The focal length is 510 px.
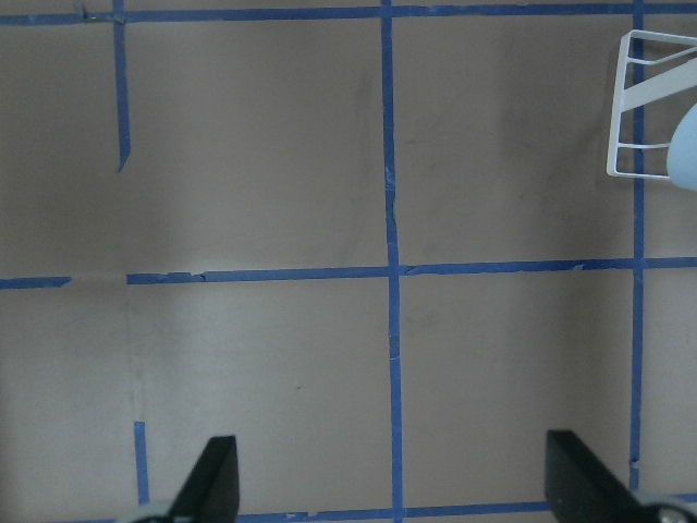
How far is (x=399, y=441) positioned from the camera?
49.5 cm

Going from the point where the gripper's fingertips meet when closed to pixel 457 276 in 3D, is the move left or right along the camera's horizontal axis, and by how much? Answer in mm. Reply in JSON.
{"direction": "right", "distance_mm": 91}

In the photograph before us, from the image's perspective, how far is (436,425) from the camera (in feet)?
1.623

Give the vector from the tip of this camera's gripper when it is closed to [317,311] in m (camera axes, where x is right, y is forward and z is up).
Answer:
(-0.043, 0.322, 0.011)

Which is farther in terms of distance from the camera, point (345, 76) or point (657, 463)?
point (657, 463)

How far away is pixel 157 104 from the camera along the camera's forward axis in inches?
18.25

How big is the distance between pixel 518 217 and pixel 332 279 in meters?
0.186

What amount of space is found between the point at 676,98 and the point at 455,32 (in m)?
0.220

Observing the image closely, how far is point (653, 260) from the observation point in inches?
19.24

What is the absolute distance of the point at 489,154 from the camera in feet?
1.562

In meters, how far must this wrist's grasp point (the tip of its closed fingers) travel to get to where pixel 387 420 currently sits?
0.347

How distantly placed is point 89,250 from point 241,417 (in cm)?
21.3

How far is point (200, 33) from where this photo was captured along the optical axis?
0.460 metres

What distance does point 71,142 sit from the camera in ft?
1.520

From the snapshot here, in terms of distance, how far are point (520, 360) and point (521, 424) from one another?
6.4 centimetres

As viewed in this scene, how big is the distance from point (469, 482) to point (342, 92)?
396 mm

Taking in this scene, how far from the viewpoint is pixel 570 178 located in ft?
1.575

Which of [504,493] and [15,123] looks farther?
[504,493]

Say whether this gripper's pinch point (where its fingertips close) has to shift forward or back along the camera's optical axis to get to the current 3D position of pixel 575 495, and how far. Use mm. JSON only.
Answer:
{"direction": "back", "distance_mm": 35}

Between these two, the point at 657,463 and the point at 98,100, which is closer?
the point at 98,100

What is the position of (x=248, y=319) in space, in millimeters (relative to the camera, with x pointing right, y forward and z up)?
(-97, 481, -55)

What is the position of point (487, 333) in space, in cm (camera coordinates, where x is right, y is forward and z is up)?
(13.2, 48.9, -7.0)

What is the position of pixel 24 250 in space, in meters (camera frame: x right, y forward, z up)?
(-0.303, 0.469, 0.011)

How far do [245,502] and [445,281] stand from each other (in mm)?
291

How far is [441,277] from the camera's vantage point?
48.4 centimetres
